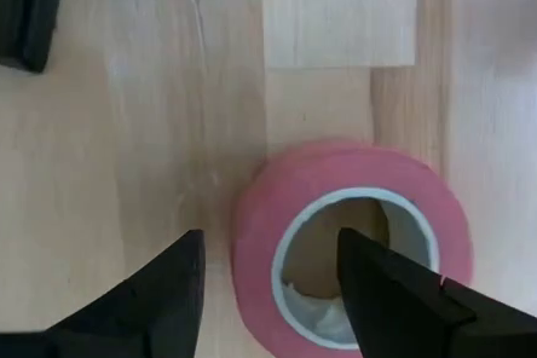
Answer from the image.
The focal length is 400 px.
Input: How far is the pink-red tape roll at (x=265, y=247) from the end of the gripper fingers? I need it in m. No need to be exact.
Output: I'd put it at 0.01 meters.
